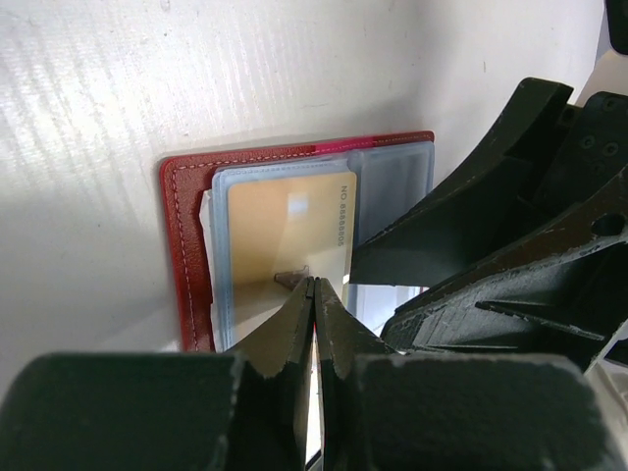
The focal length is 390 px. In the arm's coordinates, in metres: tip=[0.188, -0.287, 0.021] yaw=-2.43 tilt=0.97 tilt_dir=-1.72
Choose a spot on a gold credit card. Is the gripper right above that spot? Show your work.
Gold credit card: at (290, 225)
Going straight down, the gripper lands at: (311, 286)
Gap right in the image: about -0.005 m
Gap up in the image: about 0.025 m
Image right, in the arm's axes = (cos(yaw), sin(yaw)) = (cos(-2.43), sin(-2.43)) = (-0.757, -0.653)
Image up, in the arm's axes = (-sin(yaw), cos(yaw)) = (0.653, -0.757)
Move = gap right * image right + gap up * image up = -0.005 * (-0.757, -0.653) + 0.025 * (0.653, -0.757) = (0.020, -0.016) m
Target = tip + move = (0.188, -0.287) + (0.020, -0.016) = (0.208, -0.303) m
Distance to move = sqrt(0.020^2 + (-0.016)^2) = 0.026 m
Lined up (within 0.02 m)? 0.026 >= 0.02, so no
